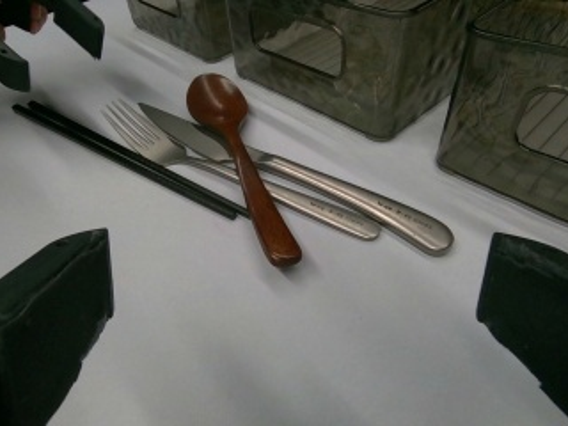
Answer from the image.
> How far from the camera would you say the point at [34, 139] is?
A: 82 mm
B: 278 mm
C: 151 mm
D: 44 mm
B: 278 mm
> Of the point at [82, 50] and the point at [366, 284], which is a longer way from the camera?
A: the point at [366, 284]
B: the point at [82, 50]
B: the point at [82, 50]
> how far between the point at [247, 249] and the point at [366, 284]
A: 232 mm
B: 59 mm
C: 116 mm
D: 461 mm
B: 59 mm
> I'd like to know which is nearer the camera: the point at [105, 338] or the point at [300, 178].
A: the point at [105, 338]
B: the point at [300, 178]
A: the point at [105, 338]
> Please tell me the depth of the point at [247, 249] as seen from the camera.
A: 117 mm
B: 310 mm
C: 190 mm
C: 190 mm
> Depth reading at the point at [203, 254]?
A: 318 mm
B: 191 mm
B: 191 mm
> Please determine how far apart the point at [82, 50] and the point at [34, 139] are.
A: 88 mm
B: 50 mm
C: 28 mm
D: 157 mm
D: 157 mm
